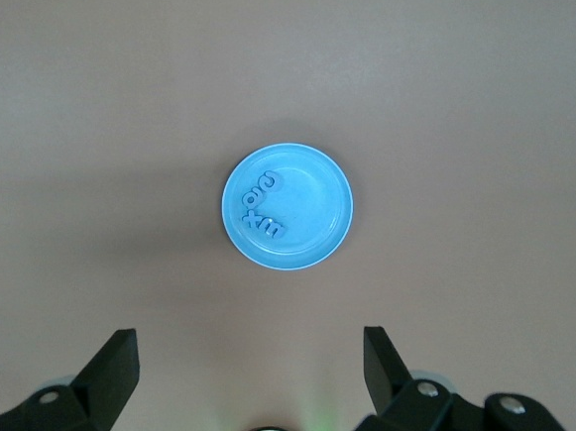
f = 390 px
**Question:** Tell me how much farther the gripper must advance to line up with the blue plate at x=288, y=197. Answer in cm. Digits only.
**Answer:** 43.4

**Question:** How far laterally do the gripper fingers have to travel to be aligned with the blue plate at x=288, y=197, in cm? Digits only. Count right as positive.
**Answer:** +3.4

